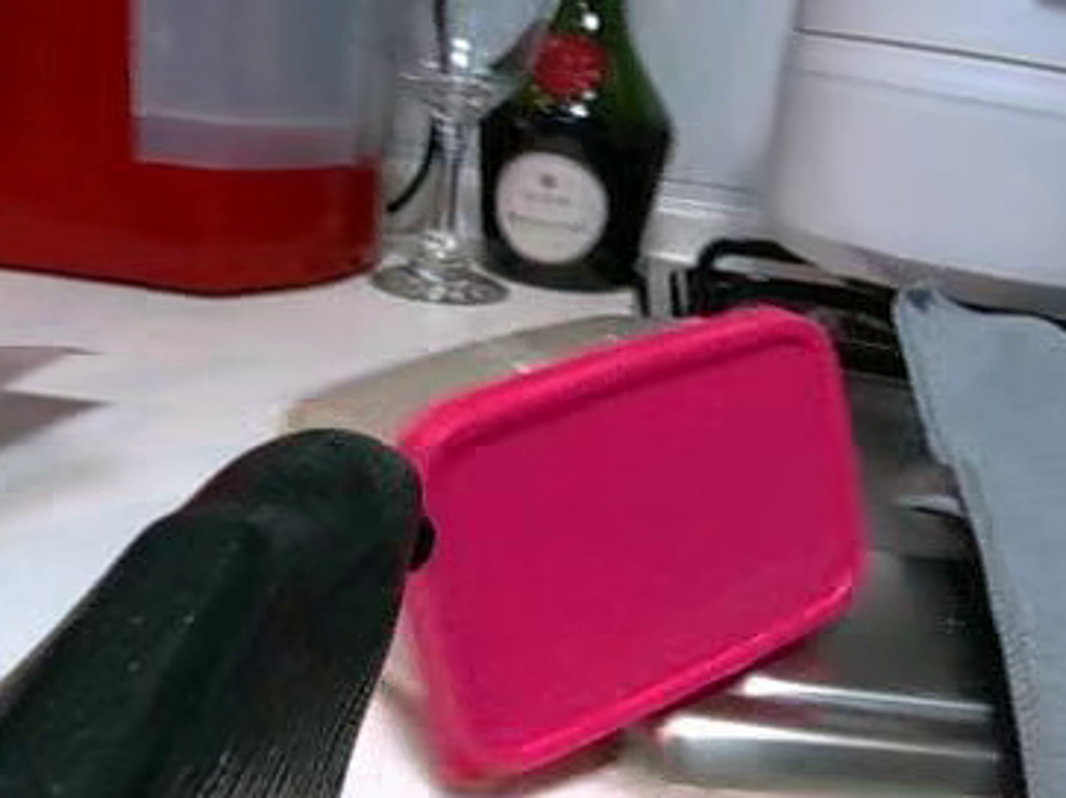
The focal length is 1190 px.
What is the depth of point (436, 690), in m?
0.191
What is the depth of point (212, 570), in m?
0.069
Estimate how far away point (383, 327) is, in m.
0.490
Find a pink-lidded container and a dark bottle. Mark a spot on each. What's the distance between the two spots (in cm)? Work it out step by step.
Pink-lidded container: pixel (641, 503), depth ≈ 20.7 cm
Dark bottle: pixel (577, 148), depth ≈ 58.2 cm
Difference across the image ≈ 14.7 cm
Depth difference = 58.2 − 20.7 = 37.5 cm
Straight-line distance = √(difference across the image² + depth difference²) = √(14.7² + 37.5²) = 40.3 cm
